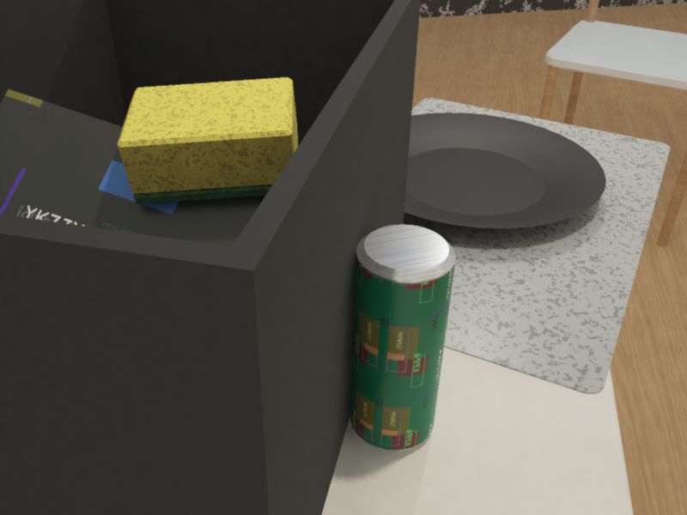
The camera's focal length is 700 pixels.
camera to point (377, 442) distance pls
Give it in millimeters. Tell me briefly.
419 mm, roughly.
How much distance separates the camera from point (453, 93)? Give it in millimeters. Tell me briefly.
The depth is 2849 mm.
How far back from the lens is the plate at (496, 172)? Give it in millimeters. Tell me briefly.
It's roughly 730 mm from the lens.
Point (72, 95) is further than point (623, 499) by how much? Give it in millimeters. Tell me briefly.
Roughly 130 mm.
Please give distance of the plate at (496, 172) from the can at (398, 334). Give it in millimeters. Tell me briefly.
approx 405 mm
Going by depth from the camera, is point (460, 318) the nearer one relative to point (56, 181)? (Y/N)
N
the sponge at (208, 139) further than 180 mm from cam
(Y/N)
Y
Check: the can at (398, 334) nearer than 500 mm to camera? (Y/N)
Y
